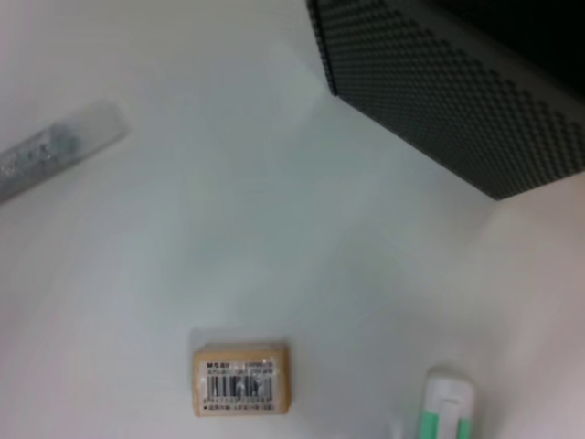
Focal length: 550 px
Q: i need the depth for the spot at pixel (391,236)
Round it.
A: 0.19 m
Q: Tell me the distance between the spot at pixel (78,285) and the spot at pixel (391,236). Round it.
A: 0.12 m
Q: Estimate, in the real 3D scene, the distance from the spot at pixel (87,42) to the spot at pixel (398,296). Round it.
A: 0.15 m
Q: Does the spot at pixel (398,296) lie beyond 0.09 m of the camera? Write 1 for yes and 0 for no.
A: 1
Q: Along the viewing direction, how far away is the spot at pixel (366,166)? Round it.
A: 0.20 m
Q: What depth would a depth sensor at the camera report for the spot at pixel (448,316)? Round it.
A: 0.19 m
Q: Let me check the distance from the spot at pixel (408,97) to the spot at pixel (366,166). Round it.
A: 0.05 m
